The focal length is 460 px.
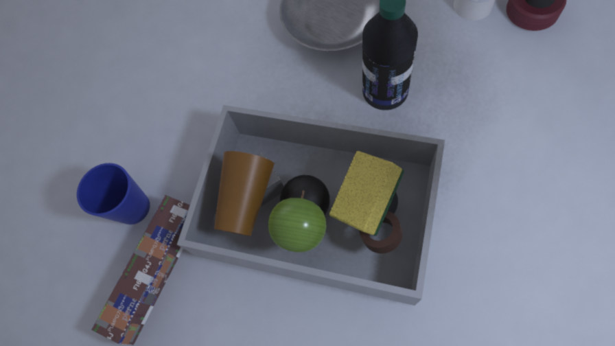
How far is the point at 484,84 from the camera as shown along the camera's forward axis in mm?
691

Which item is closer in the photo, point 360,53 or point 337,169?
point 337,169

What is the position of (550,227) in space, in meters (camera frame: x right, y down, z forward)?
(0.317, 0.071, 0.604)

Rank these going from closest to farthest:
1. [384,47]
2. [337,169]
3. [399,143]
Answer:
[384,47] < [399,143] < [337,169]

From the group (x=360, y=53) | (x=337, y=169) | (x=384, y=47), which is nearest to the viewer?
(x=384, y=47)

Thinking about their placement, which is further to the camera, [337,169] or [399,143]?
[337,169]

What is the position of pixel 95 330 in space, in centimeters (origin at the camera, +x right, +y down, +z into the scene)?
(-26.6, 19.8, 58.1)

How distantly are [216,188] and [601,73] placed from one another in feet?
1.909

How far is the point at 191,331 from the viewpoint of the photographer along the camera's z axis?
1.992ft

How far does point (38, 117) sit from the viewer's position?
76.0 centimetres

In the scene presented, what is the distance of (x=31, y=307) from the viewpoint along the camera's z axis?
644 mm

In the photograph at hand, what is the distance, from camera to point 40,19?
2.751 ft

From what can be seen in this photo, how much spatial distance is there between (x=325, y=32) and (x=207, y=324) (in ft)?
1.570

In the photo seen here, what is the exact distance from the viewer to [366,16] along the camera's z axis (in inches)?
29.58

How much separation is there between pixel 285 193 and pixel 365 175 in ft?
0.368

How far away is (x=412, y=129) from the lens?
0.677m

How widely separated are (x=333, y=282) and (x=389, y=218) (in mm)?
104

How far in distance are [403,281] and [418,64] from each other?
0.333 metres

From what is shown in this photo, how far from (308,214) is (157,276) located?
23.0cm

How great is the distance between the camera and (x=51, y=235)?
68.1cm

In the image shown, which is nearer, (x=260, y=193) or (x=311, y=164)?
(x=260, y=193)

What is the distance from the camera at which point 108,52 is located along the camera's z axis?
2.602 feet

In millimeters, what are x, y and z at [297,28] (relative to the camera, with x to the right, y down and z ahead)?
(-16, -234, 751)
